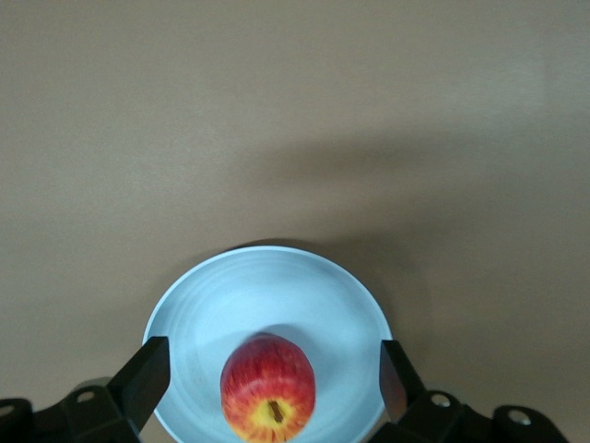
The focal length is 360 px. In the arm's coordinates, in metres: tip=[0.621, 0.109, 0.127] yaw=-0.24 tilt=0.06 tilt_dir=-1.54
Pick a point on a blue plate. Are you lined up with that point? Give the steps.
Blue plate: at (289, 293)
Going straight down, the gripper lands at: (282, 281)
Offset right in the image ≈ 0.006 m
Offset up in the image ≈ -0.010 m
Image right, in the arm's axes = (cos(yaw), sin(yaw)) = (cos(-0.24), sin(-0.24)) = (0.971, -0.238)
Image up, in the arm's axes = (-sin(yaw), cos(yaw)) = (0.238, 0.971)
Move = offset right × image right + offset up × image up = 0.006 × (0.971, -0.238) + (-0.010) × (0.238, 0.971) = (0.003, -0.011) m
Goal = tip + move = (0.621, 0.109) + (0.003, -0.011) = (0.624, 0.098) m
Length of the move = √(0.003² + (-0.011)²) = 0.011 m
Lined up (within 0.02 m)? 0.011 < 0.02, so yes
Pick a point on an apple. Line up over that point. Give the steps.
Apple: at (267, 376)
Going straight down, the gripper lands at: (282, 281)
Offset right in the image ≈ -0.010 m
Offset up in the image ≈ -0.050 m
Image right, in the arm's axes = (cos(yaw), sin(yaw)) = (cos(-0.24), sin(-0.24)) = (0.971, -0.238)
Image up, in the arm's axes = (-sin(yaw), cos(yaw)) = (0.238, 0.971)
Move = offset right × image right + offset up × image up = -0.010 × (0.971, -0.238) + (-0.050) × (0.238, 0.971) = (-0.022, -0.046) m
Goal = tip + move = (0.621, 0.109) + (-0.022, -0.046) = (0.599, 0.063) m
Length of the move = √((-0.022)² + (-0.046)²) = 0.051 m
Lined up before moving (within 0.02 m)? 0.051 ≥ 0.02, so no
